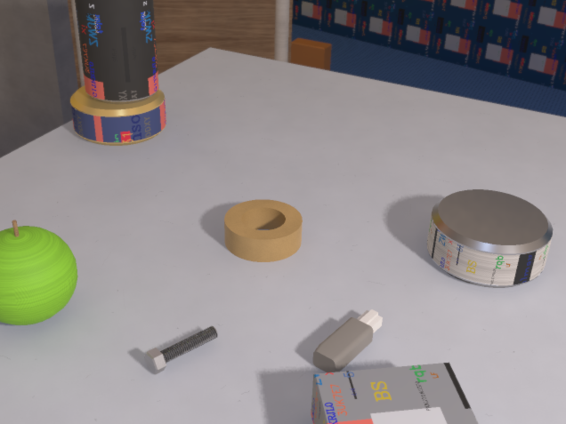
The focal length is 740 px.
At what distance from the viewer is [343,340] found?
0.432 metres

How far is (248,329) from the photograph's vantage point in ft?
1.505

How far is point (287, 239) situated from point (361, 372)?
155 millimetres

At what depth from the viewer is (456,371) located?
430mm

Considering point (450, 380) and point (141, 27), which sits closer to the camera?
point (450, 380)

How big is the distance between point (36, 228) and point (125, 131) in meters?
0.227

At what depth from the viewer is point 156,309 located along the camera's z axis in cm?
47.4

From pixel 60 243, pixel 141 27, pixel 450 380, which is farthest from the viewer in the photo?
pixel 141 27

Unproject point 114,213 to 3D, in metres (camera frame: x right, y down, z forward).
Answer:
(-0.129, 0.001, 0.574)

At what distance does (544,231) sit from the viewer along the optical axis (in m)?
0.500

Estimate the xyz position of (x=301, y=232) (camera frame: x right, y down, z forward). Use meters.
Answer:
(0.013, 0.015, 0.535)

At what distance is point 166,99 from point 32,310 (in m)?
0.384

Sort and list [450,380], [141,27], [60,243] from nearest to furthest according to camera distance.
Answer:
1. [450,380]
2. [60,243]
3. [141,27]

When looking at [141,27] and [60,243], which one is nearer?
[60,243]

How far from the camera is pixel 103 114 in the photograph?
657mm

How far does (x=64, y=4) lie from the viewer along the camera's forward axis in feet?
7.070

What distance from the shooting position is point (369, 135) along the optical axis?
0.712 meters

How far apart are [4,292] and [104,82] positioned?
0.280 m

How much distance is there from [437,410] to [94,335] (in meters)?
0.211

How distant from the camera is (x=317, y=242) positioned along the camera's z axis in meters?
0.546

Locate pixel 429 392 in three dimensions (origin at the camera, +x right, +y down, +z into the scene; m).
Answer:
(0.074, 0.092, 0.372)

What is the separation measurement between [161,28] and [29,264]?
1075mm

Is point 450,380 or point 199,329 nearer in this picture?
point 450,380
